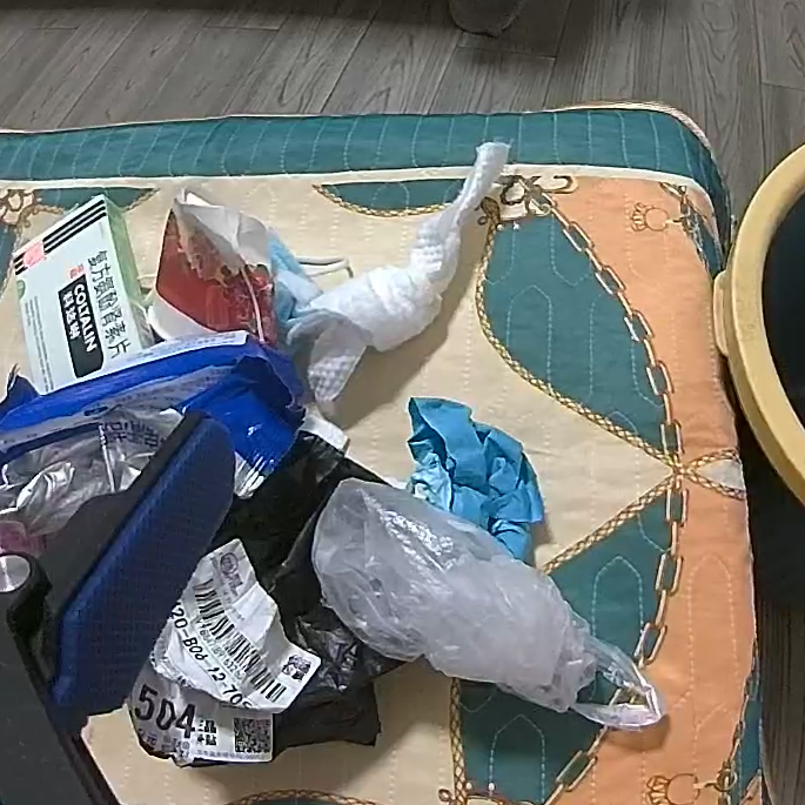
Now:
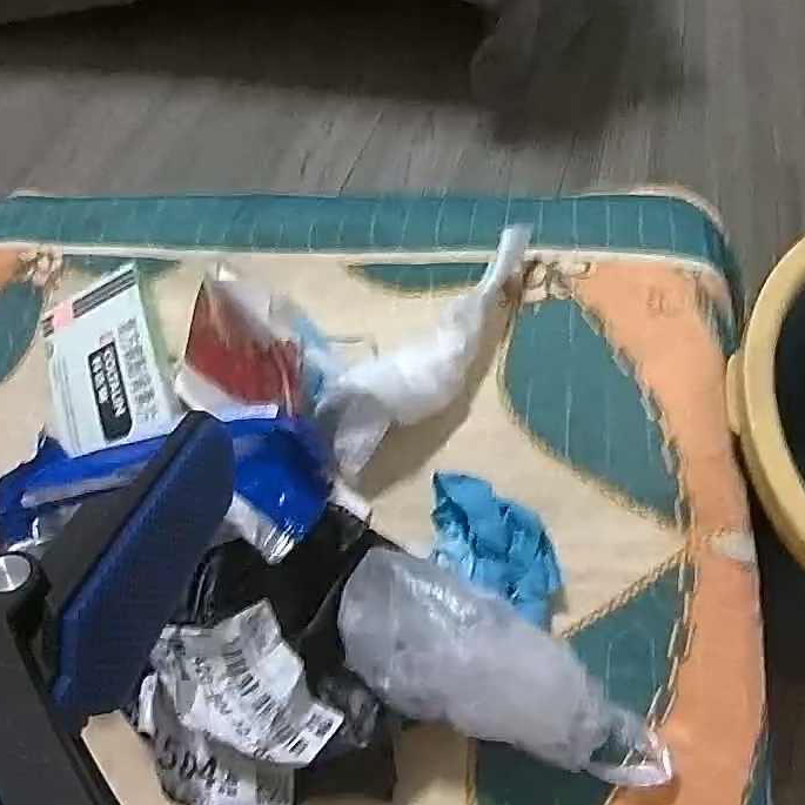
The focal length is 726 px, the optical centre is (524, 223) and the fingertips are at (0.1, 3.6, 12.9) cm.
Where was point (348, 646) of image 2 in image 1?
[323, 585]
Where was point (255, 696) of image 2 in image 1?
[230, 639]
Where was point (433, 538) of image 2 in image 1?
[410, 467]
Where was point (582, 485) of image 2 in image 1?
[565, 410]
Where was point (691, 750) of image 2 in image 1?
[681, 690]
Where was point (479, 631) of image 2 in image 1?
[459, 568]
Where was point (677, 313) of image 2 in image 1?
[662, 229]
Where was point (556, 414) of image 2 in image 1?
[537, 336]
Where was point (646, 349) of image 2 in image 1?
[631, 267]
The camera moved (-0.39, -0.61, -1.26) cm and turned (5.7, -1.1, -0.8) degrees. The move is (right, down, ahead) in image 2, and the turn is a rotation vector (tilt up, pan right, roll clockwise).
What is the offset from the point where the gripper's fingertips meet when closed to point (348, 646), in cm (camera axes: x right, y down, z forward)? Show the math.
Same point in image 1: (323, 585)
Lens distortion: too large to triangulate
Depth by eye: about 21.0 cm
Right of the camera: about -6.0 cm
Down from the camera: about 14.4 cm
Offset = (right, down, depth) - fingertips = (-6.0, 14.4, 21.0) - (0.1, 3.6, 12.9) = (-6.1, 10.8, 8.1) cm
Would the fingertips close on that exact spot? no
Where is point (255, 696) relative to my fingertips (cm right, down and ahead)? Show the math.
Same point in image 1: (230, 639)
Lens distortion: too large to triangulate
Depth by eye: about 19.3 cm
Right of the camera: about -9.0 cm
Down from the camera: about 15.9 cm
Offset = (right, down, depth) - fingertips = (-9.0, 15.9, 19.3) - (0.1, 3.6, 12.9) = (-9.1, 12.3, 6.4) cm
Would the fingertips close on that exact spot? no
